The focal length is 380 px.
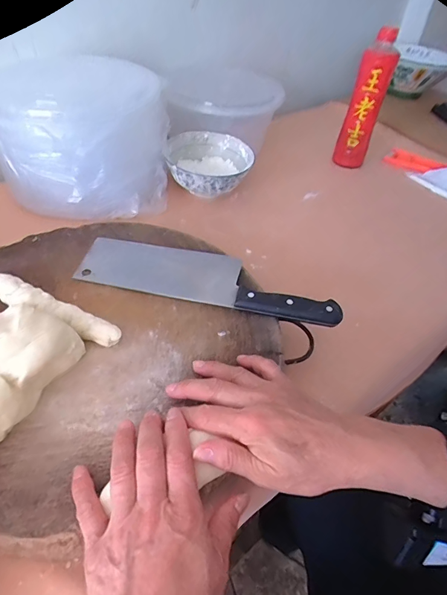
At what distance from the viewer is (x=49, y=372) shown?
31.8cm

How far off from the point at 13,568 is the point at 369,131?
81.8 cm

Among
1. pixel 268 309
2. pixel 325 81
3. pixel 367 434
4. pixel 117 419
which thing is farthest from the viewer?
pixel 325 81

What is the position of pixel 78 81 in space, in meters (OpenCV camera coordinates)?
(-0.203, -0.303, 0.535)

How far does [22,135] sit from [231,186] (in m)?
0.30

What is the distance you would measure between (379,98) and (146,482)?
28.68 inches

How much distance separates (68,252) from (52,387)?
18.1 cm

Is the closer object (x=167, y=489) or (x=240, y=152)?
(x=167, y=489)

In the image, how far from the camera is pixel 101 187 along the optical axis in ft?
1.72

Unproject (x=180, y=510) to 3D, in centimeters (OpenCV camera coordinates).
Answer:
(-2.7, 13.3, 23.8)

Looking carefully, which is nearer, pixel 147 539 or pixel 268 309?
pixel 147 539

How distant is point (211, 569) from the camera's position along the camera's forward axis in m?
0.22

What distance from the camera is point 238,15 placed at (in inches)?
31.01

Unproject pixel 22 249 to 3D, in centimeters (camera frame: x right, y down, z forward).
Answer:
(-23.6, -5.6, 44.9)

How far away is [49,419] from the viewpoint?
31.0 cm

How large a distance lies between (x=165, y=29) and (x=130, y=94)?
309 mm

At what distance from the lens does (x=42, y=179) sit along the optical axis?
1.685 ft

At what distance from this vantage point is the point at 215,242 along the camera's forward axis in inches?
21.98

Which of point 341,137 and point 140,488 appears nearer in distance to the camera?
point 140,488

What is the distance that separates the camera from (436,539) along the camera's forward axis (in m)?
0.27

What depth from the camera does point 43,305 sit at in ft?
1.17

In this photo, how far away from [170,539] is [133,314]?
220 mm

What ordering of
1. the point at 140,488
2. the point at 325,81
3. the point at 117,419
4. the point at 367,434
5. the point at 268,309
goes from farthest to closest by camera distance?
the point at 325,81
the point at 268,309
the point at 117,419
the point at 367,434
the point at 140,488
